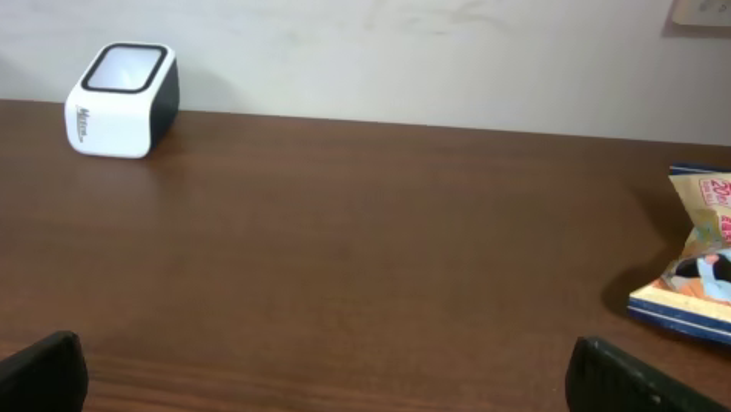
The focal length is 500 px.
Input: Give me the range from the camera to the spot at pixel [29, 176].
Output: 0.45 m
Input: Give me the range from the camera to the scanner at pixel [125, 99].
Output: 0.48 m
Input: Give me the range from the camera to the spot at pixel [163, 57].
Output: 0.52 m
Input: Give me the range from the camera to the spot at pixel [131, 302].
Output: 0.33 m
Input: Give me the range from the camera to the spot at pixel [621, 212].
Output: 0.49 m
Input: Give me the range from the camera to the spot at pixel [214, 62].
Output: 0.59 m
